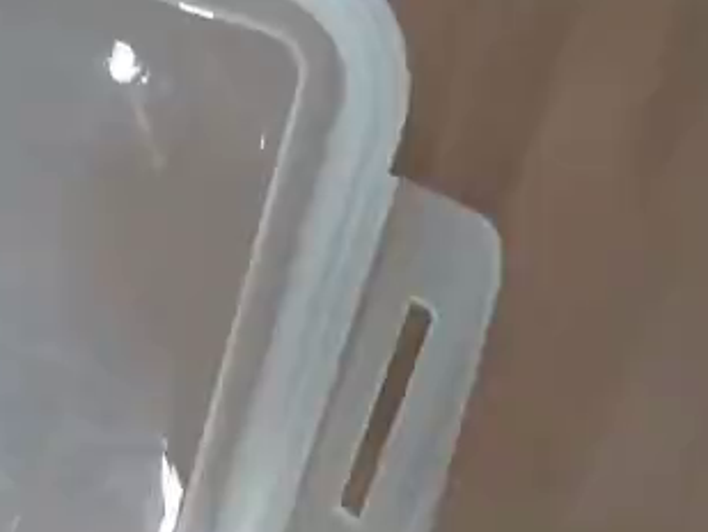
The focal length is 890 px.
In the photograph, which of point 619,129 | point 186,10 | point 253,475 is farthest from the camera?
point 253,475

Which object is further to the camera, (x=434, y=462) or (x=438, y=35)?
(x=434, y=462)

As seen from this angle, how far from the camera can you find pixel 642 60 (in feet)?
0.84

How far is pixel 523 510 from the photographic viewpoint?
12.18 inches

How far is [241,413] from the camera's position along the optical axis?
0.29 metres

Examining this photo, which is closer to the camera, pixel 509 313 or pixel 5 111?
pixel 5 111

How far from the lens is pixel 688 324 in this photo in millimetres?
287

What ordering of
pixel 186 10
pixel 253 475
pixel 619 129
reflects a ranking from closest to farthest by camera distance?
pixel 186 10, pixel 619 129, pixel 253 475

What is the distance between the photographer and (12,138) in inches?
9.79

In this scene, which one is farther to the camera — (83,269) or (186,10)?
(83,269)

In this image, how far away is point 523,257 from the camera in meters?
0.27

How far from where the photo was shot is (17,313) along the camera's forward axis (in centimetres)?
26.6

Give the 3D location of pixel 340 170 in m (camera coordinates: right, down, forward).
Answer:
(-0.004, -0.027, 0.257)

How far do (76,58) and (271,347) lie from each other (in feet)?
0.33

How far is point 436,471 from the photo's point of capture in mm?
299

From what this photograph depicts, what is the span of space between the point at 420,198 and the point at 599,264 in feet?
0.20

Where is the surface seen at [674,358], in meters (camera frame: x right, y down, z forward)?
(0.108, 0.031, 0.292)

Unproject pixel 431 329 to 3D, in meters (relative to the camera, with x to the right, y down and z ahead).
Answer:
(0.025, 0.020, 0.279)

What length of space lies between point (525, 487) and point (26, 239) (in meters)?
0.18

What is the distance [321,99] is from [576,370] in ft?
0.40

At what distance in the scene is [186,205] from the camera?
259mm

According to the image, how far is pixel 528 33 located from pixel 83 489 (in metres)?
0.20

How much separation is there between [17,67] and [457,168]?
0.12 m
